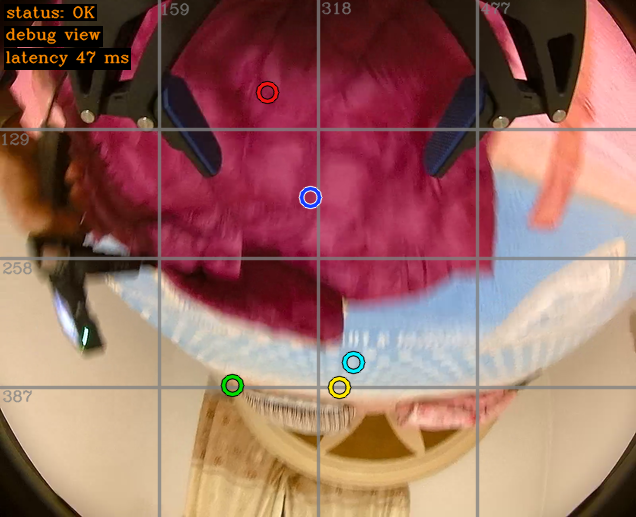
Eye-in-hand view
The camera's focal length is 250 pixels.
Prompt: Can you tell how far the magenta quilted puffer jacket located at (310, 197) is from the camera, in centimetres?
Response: Approx. 17.1 centimetres

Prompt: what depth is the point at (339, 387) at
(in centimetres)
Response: Approx. 74.6 centimetres

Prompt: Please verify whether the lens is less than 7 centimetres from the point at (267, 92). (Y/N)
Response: N

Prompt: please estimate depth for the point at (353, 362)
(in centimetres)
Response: Approx. 51.3 centimetres

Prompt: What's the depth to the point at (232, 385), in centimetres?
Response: Approx. 141.4 centimetres

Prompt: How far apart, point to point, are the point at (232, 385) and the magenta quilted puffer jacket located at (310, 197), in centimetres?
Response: Approx. 172.1 centimetres

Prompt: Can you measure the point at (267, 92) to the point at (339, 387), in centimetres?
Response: Approx. 85.8 centimetres

